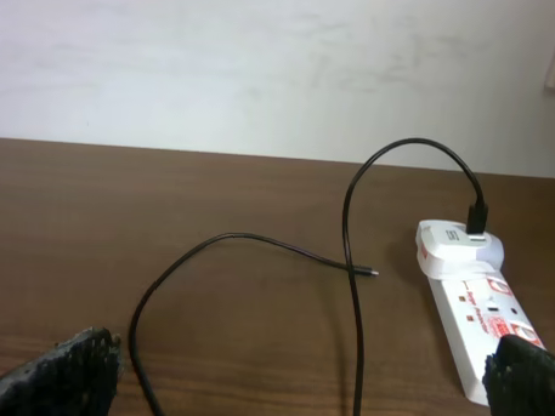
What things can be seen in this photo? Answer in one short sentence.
A black cable, a white plug adapter, a white power strip, a brown wooden surface, a pale wall and two dark gripper fingers are in view.

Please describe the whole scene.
A white power strip with a white adapter lies on the right of a brown wooden surface, and a black cable plugged into the adapter loops across the surface with its other end loose. A pale wall rises behind. The dark tips of a gripper show at the lower left and lower right edges.

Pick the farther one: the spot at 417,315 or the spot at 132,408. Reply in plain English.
Of the two, the spot at 417,315 and the spot at 132,408, the farther is the spot at 417,315.

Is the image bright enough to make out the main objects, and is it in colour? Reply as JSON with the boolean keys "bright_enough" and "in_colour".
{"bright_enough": true, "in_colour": true}

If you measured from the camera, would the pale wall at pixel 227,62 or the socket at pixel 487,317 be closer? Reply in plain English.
In the depth comparison of the pale wall at pixel 227,62 and the socket at pixel 487,317, the closer one is the socket.

